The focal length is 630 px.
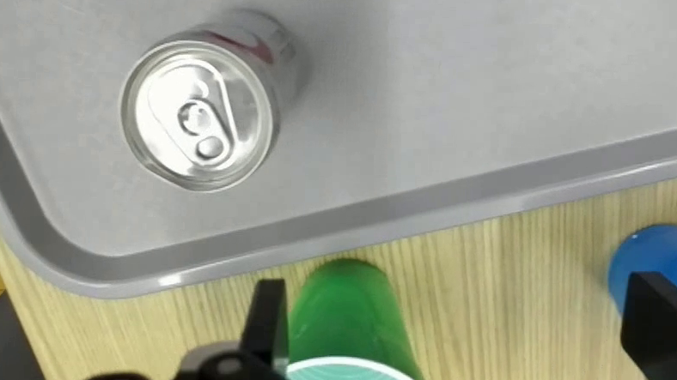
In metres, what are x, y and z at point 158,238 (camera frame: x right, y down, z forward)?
(-0.102, 0.028, 0.355)

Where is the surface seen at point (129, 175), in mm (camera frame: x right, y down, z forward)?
(-114, -8, 342)

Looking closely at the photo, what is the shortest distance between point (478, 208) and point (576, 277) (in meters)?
0.082

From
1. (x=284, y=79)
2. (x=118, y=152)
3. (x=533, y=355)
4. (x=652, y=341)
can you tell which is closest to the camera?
(x=652, y=341)

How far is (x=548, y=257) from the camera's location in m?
0.355

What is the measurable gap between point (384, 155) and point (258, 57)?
12.2cm

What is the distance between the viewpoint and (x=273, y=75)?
0.235 metres

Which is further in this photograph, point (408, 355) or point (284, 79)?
point (408, 355)

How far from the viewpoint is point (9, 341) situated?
0.733m

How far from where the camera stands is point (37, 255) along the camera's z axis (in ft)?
1.138

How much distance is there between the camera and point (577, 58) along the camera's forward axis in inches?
12.29

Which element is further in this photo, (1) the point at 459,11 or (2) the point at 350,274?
(2) the point at 350,274

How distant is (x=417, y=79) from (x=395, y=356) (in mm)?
140

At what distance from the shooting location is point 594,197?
340 millimetres

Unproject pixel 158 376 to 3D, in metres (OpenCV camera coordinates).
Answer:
(-0.115, 0.120, 0.394)

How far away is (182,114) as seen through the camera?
221mm

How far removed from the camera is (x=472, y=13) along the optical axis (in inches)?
12.06

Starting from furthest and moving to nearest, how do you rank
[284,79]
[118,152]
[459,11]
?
[118,152] → [459,11] → [284,79]

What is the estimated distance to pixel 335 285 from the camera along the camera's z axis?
326 millimetres

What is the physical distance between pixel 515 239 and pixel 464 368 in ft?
0.300

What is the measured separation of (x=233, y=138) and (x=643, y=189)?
0.761ft

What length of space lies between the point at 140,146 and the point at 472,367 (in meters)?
0.254

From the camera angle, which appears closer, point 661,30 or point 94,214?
point 661,30
